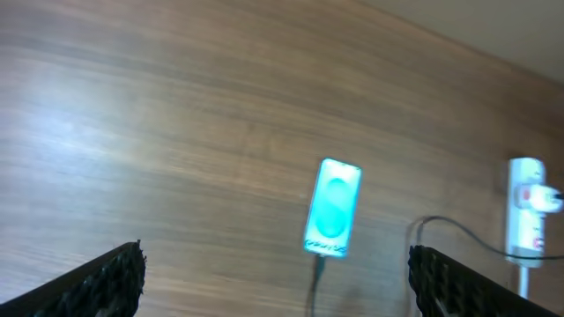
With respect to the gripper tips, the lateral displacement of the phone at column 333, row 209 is 3 in to the right.
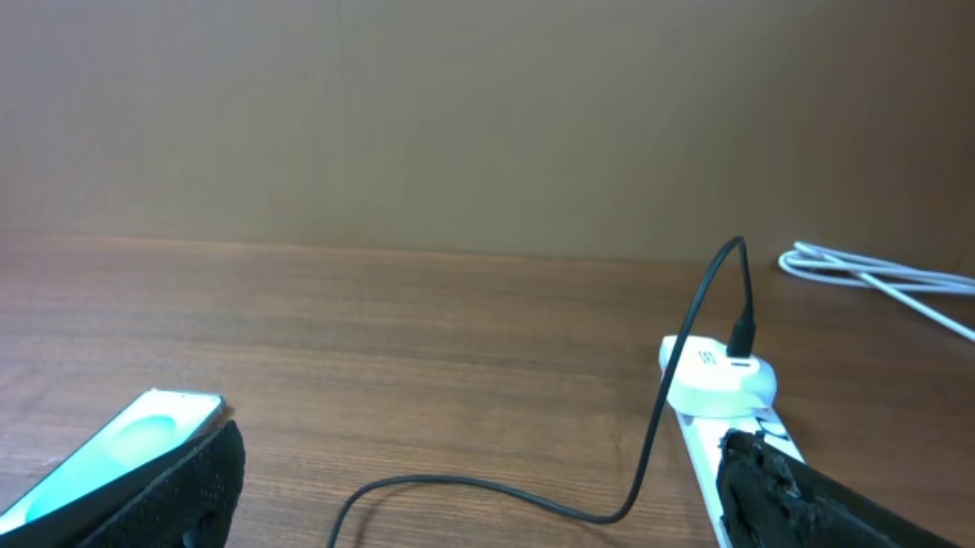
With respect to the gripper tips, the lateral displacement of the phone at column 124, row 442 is 10 in to the left.
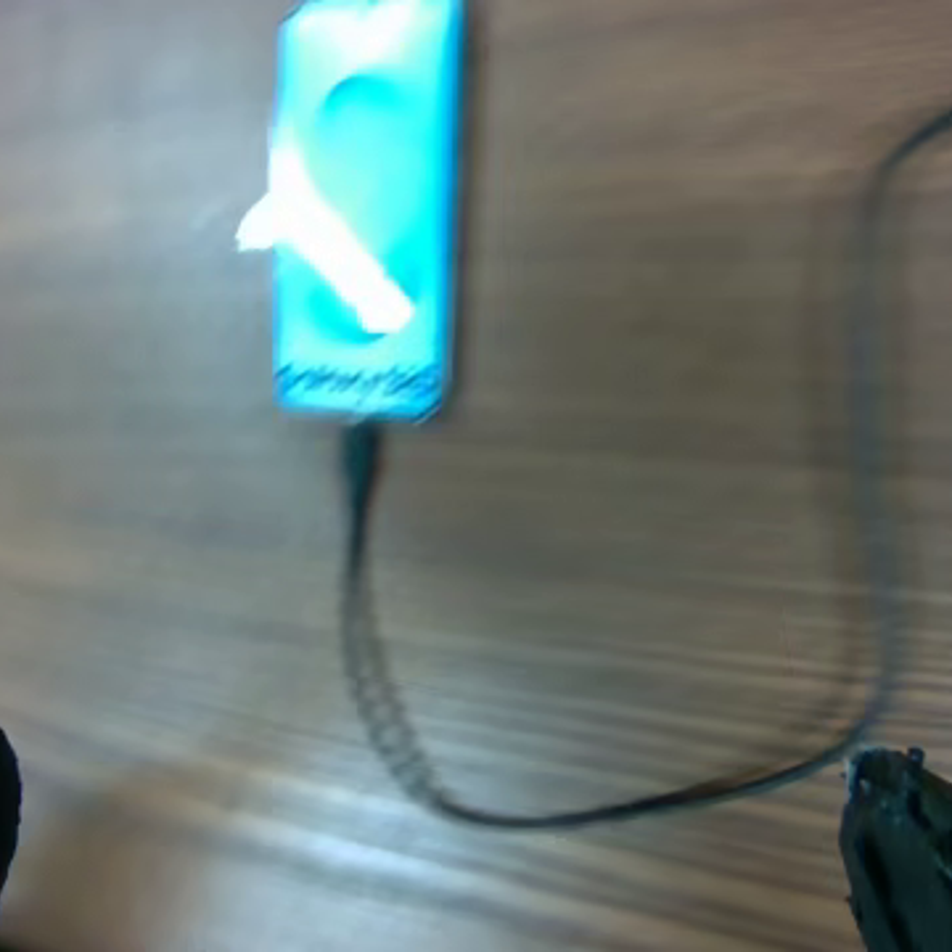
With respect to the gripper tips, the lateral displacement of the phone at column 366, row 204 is 1 in to the left.
